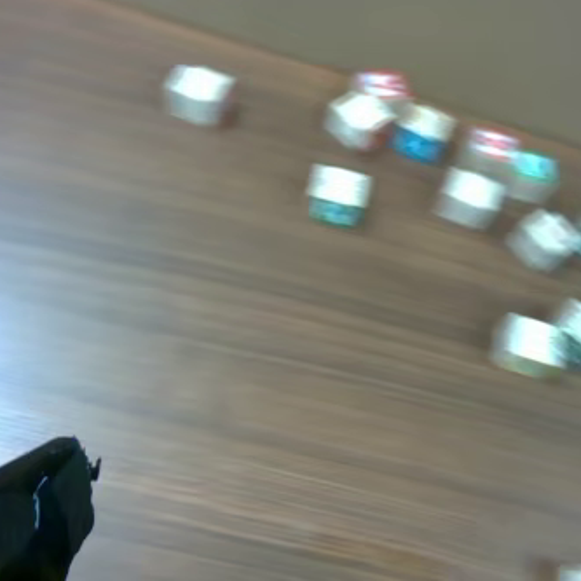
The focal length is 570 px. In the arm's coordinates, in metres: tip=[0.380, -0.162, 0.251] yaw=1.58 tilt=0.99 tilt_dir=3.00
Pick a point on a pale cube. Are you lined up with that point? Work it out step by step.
Pale cube: pixel (545, 239)
Going straight down, the gripper lands at: (261, 554)
Error right in the image ~ 0.193 m
Error up in the image ~ 0.220 m
Image right, in the arm's axes = (cos(yaw), sin(yaw)) = (cos(1.58), sin(1.58)) = (-0.009, 1.000)
Image up, in the arm's axes = (-sin(yaw), cos(yaw)) = (-1.000, -0.009)
Move = error right * image right + error up * image up = 0.193 * (-0.009, 1.000) + 0.220 * (-1.000, -0.009) = (-0.222, 0.191) m
New position = tip + move = (0.380, -0.162) + (-0.222, 0.191) = (0.158, 0.029) m
Distance to move = sqrt((-0.222)**2 + 0.191**2) = 0.293 m
Lined up (within 0.02 m)? 0.293 >= 0.02, so no
